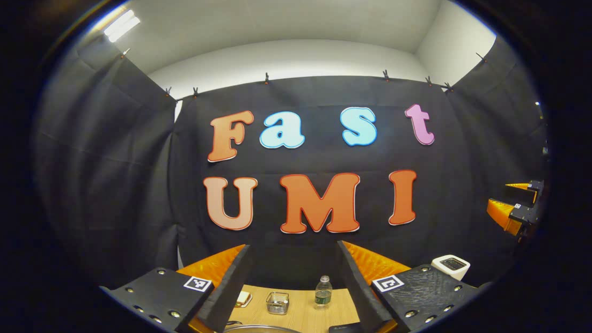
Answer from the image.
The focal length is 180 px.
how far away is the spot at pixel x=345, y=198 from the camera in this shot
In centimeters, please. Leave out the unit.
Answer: 69.9
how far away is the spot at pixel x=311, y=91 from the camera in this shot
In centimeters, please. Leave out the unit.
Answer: 79.7
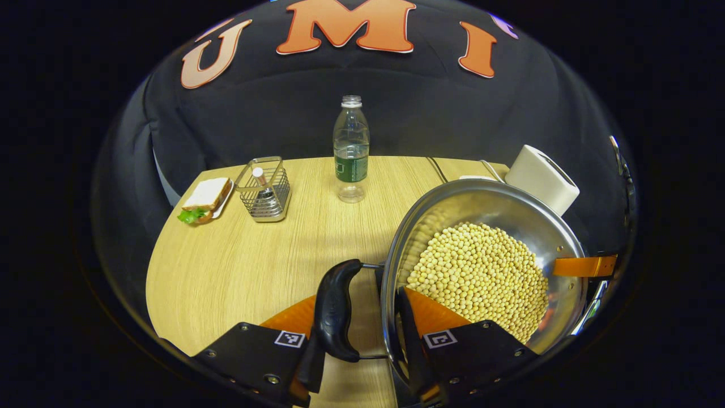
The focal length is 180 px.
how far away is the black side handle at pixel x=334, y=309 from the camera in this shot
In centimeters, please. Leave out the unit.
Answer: 8.8
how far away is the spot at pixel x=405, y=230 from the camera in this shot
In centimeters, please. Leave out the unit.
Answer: 13.8
